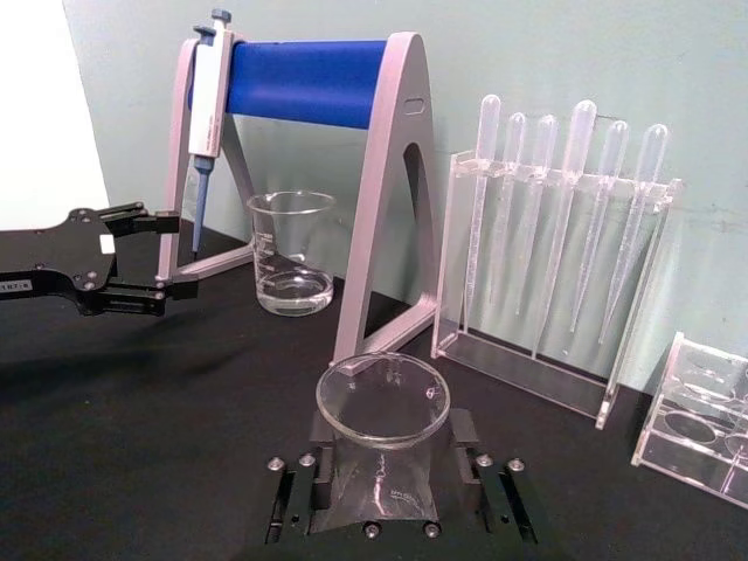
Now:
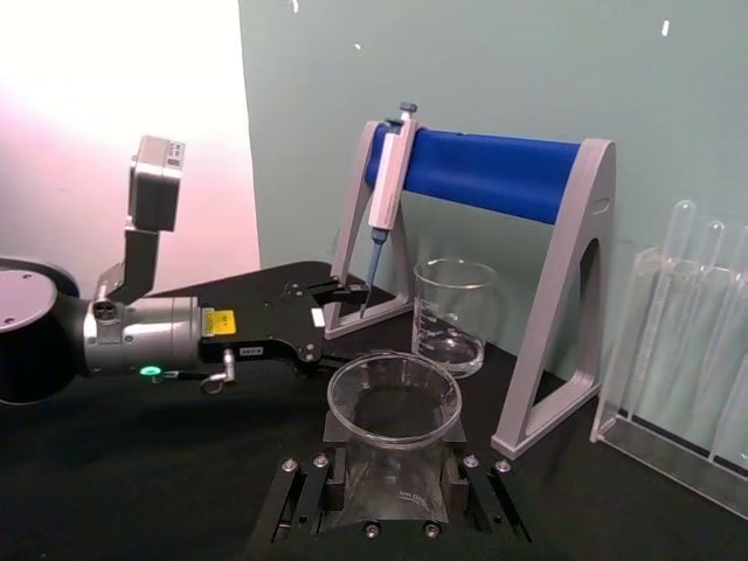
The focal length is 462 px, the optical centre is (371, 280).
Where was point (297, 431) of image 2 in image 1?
[112, 383]
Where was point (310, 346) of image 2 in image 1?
[92, 274]
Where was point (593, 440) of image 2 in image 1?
[433, 355]
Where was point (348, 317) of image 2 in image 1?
[191, 265]
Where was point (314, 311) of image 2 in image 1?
[104, 237]
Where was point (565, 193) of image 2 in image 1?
[376, 93]
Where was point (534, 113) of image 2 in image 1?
[360, 26]
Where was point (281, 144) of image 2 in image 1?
[116, 87]
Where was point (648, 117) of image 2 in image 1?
[461, 19]
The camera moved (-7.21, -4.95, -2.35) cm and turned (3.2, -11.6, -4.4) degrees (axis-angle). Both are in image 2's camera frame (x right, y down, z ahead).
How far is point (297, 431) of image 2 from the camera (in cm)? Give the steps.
Same point in image 1: (112, 383)
Lens distortion: small
Corrected for the turn = (112, 383) rotated by (-3.2, 11.6, 4.4) degrees = (214, 385)
Parallax in x = 214 − 297 = -83 px
Pixels from centre = 214 − 371 = -157 px
Depth = (focal length × move right − pixels from centre × move ahead) ÷ parallax = (462 × (-7.21) − (-157) × (-2.35)) ÷ (-83) = (-3331.02 − 368.95) ÷ (-83) = -3699.97 ÷ (-83) = 44.6 cm
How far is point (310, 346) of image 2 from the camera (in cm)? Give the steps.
Same point in image 1: (92, 274)
Lens distortion: small
Corrected for the turn = (92, 274) rotated by (-3.2, 11.6, 4.4) degrees = (207, 283)
Parallax in x = 207 − 310 = -103 px
Pixels from centre = 207 − 371 = -164 px
Depth = (focal length × move right − pixels from centre × move ahead) ÷ parallax = (462 × (-7.21) − (-164) × (-2.35)) ÷ (-103) = (-3331.02 − 385.4) ÷ (-103) = -3716.42 ÷ (-103) = 36.1 cm
